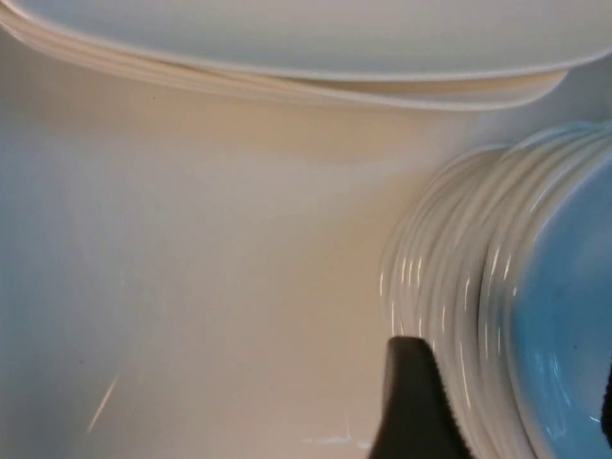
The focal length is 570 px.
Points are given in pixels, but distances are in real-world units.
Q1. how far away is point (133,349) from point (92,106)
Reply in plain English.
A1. Roughly 10.3 centimetres in a straight line.

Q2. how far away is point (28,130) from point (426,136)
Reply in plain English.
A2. Roughly 17.1 centimetres in a straight line.

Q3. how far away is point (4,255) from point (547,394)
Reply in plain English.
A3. Roughly 20.4 centimetres in a straight line.

